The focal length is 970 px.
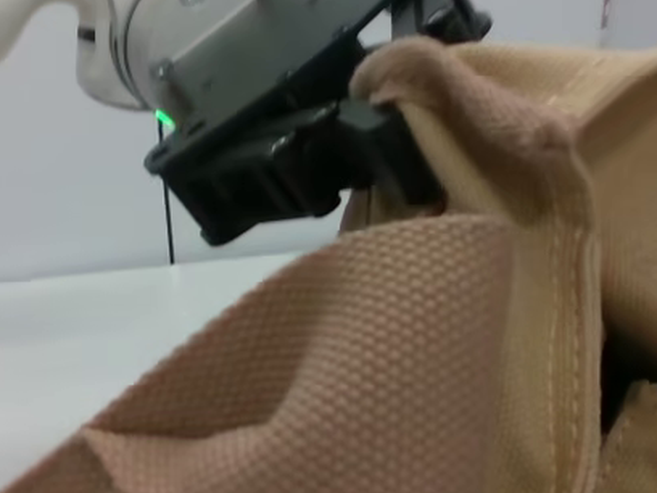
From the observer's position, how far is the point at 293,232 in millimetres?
899

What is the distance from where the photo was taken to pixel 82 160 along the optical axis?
0.810 m

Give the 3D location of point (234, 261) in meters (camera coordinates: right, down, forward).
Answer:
(-0.084, 0.014, 0.869)

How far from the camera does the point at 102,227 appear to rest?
0.836m

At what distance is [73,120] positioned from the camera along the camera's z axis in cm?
79.5

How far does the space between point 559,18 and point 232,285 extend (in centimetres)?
37.8

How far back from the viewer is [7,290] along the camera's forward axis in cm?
81.8

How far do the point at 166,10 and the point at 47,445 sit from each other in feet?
1.249

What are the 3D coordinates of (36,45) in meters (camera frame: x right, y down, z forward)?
(-0.226, -0.155, 0.766)

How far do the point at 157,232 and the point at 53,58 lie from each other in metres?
0.169

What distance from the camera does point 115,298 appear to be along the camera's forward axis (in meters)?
0.803

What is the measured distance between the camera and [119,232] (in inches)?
33.16

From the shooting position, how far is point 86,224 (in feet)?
2.728

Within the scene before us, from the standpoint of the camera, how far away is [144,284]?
82.8cm

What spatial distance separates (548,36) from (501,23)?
1.90 inches

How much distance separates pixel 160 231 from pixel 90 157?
0.288 feet

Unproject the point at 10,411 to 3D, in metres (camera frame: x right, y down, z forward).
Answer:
(-0.210, 0.109, 0.653)
